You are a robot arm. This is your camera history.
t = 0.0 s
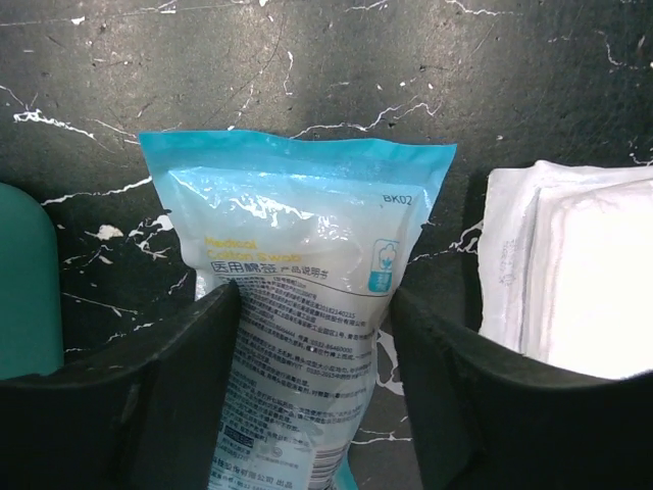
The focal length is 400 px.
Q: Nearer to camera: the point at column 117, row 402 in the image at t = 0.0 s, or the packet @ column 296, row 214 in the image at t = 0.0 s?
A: In the depth comparison of the point at column 117, row 402 in the image at t = 0.0 s and the packet @ column 296, row 214 in the image at t = 0.0 s, the closer one is the point at column 117, row 402 in the image at t = 0.0 s.
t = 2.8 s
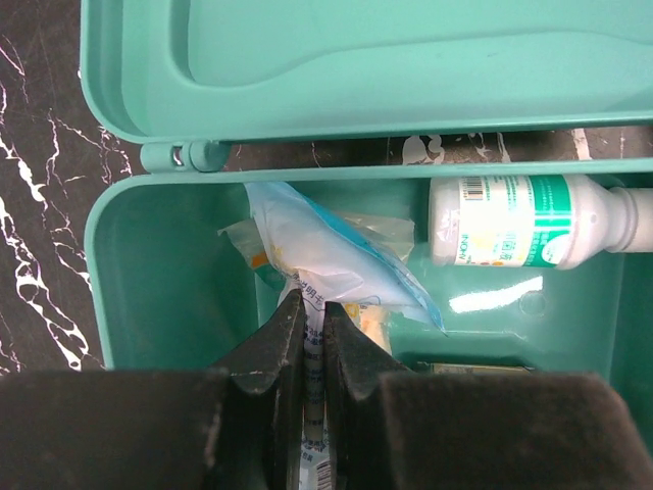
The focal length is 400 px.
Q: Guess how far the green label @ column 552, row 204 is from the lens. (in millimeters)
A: The distance from the camera to the green label @ column 552, row 204 is 164 millimetres.
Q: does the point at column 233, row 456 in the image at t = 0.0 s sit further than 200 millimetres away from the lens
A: No
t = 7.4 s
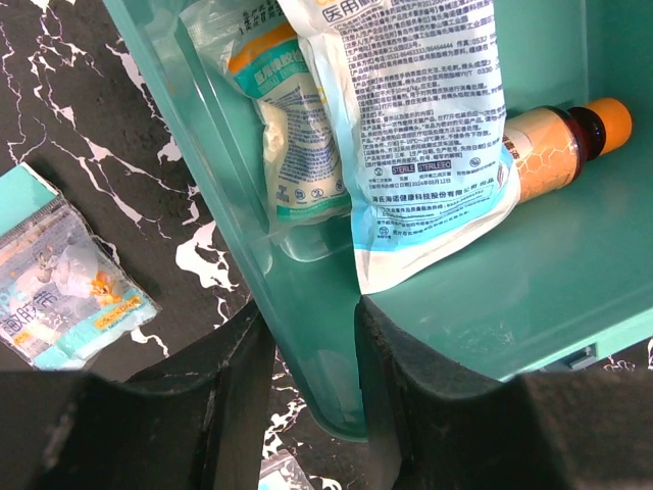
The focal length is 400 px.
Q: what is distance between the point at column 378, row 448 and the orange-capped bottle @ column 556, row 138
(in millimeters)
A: Measured point to point, the point at column 378, row 448 and the orange-capped bottle @ column 556, row 138 are 175 millimetres apart.
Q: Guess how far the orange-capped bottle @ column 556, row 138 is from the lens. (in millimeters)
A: The distance between the lens and the orange-capped bottle @ column 556, row 138 is 190 millimetres.
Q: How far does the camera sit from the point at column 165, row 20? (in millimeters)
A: The point at column 165, row 20 lies at roughly 164 millimetres from the camera.
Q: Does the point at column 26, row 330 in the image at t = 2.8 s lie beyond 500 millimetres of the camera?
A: No
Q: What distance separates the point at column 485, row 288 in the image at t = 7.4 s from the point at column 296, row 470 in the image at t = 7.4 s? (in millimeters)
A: In the real scene, the point at column 485, row 288 in the image at t = 7.4 s and the point at column 296, row 470 in the image at t = 7.4 s are separated by 219 millimetres, point to point.
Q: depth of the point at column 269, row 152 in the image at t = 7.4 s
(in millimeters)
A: From where the picture was taken, the point at column 269, row 152 in the image at t = 7.4 s is about 181 millimetres away.
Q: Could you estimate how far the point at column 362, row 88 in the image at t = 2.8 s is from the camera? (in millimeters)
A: The estimated depth of the point at column 362, row 88 in the image at t = 2.8 s from the camera is 128 millimetres.
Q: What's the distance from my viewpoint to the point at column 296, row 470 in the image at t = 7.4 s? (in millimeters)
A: The point at column 296, row 470 in the image at t = 7.4 s is at a depth of 300 millimetres.
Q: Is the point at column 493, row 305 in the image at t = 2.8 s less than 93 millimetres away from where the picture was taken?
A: No
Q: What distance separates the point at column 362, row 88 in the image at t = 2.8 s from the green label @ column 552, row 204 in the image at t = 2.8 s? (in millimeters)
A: The distance from the point at column 362, row 88 in the image at t = 2.8 s to the green label @ column 552, row 204 in the image at t = 2.8 s is 95 millimetres.
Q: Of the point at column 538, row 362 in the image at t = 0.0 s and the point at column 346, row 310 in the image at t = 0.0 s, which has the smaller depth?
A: Weighing the point at column 538, row 362 in the image at t = 0.0 s against the point at column 346, row 310 in the image at t = 0.0 s for camera distance, the nearer is the point at column 538, row 362 in the image at t = 0.0 s.
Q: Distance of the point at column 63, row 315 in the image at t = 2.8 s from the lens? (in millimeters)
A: The point at column 63, row 315 in the image at t = 2.8 s sits 283 millimetres from the camera.
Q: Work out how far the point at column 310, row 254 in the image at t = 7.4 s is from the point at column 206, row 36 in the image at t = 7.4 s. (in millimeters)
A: The distance separating the point at column 310, row 254 in the image at t = 7.4 s and the point at column 206, row 36 in the image at t = 7.4 s is roughly 113 millimetres.
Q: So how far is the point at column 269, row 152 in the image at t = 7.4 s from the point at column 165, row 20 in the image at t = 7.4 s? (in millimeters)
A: A straight line from the point at column 269, row 152 in the image at t = 7.4 s to the point at column 165, row 20 in the image at t = 7.4 s would be 68 millimetres long.
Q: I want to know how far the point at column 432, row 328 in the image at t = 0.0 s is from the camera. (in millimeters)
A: The depth of the point at column 432, row 328 in the image at t = 0.0 s is 104 millimetres.
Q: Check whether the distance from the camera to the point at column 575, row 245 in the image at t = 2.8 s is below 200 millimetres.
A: Yes
